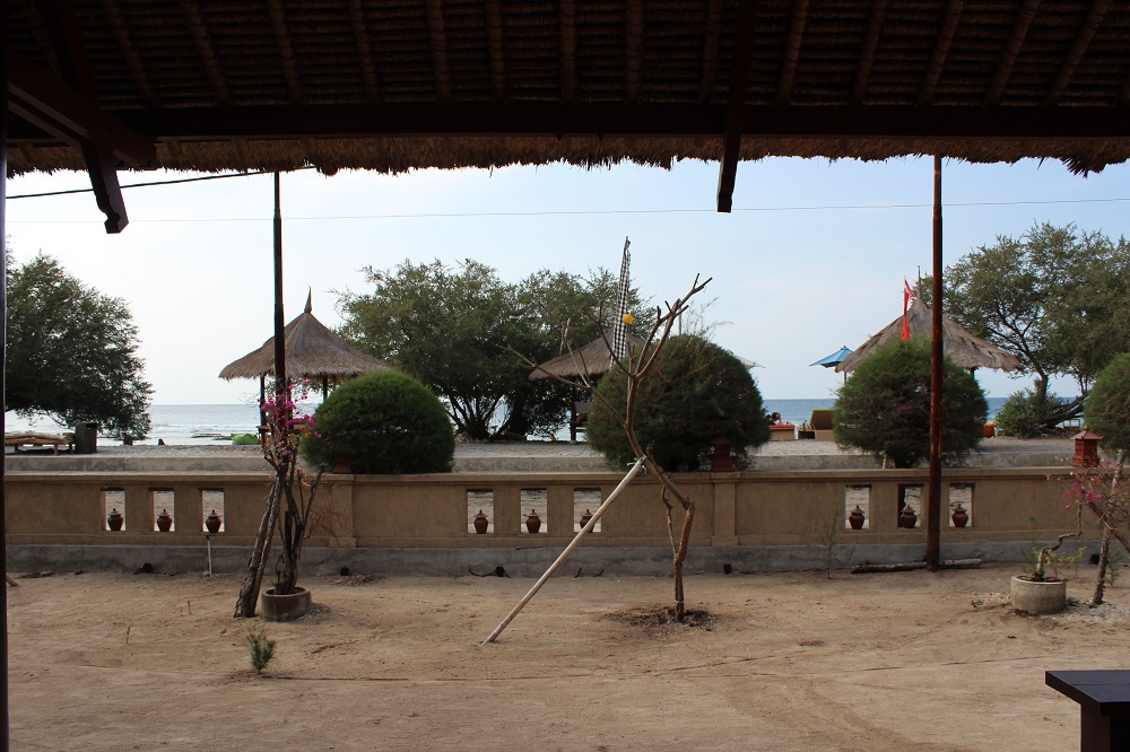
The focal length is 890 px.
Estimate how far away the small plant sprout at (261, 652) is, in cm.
593.4
